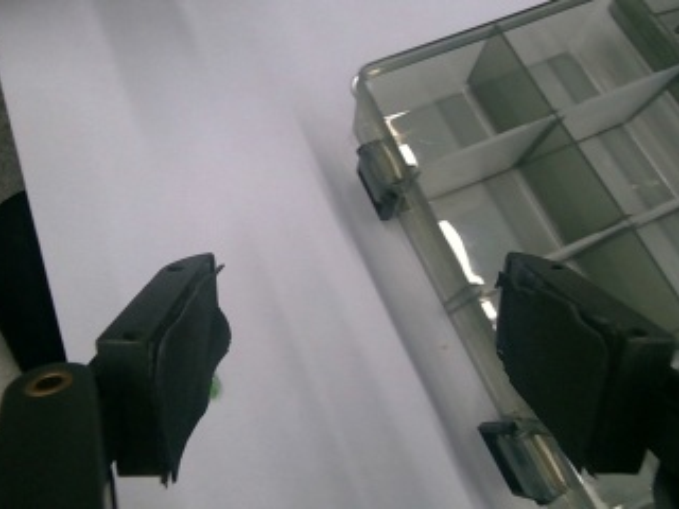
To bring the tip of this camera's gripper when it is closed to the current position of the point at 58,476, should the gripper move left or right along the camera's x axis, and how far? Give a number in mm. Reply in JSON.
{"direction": "left", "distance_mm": 34}

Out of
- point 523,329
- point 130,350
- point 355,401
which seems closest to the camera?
point 130,350

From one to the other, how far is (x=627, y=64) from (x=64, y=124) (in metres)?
0.28

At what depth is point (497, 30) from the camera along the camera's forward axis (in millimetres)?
194

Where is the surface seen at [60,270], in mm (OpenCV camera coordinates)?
(-122, 7, 195)

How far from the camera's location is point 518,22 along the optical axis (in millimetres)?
200

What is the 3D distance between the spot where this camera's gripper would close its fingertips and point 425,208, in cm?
6.8

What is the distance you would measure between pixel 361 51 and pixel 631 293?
16.6cm

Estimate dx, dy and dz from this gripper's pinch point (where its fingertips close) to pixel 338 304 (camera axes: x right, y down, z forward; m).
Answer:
(-0.004, 0.015, 0.085)

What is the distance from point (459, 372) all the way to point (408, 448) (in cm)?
3.7

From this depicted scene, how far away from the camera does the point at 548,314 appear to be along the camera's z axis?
82 millimetres

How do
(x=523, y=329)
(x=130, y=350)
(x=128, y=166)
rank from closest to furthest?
(x=130, y=350) < (x=523, y=329) < (x=128, y=166)

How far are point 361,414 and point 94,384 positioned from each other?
0.452 ft

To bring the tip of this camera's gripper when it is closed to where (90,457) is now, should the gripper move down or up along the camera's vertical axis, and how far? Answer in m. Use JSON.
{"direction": "down", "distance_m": 0.016}

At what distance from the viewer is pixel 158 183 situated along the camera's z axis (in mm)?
209

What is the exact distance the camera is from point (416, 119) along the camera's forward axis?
0.738ft

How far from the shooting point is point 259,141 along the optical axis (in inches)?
8.60

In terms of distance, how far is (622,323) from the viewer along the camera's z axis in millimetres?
70

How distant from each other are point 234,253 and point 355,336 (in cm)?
6.4

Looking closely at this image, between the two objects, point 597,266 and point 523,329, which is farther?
point 597,266

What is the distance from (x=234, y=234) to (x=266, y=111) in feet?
0.21

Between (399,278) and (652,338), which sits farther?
(399,278)

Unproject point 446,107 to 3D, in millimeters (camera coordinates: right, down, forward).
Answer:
(52, -72, 228)

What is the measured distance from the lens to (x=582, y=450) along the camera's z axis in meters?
0.07

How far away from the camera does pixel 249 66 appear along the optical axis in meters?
0.23

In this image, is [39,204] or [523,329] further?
[39,204]

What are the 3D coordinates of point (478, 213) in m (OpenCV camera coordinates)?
(0.063, -0.019, 0.212)
